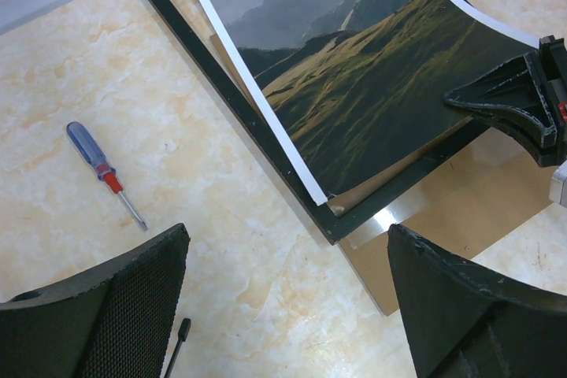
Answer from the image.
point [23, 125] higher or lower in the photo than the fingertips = higher
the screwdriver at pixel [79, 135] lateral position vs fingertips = 24.5 centimeters left
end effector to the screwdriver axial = 22.1 centimeters
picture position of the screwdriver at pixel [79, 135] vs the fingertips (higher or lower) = higher
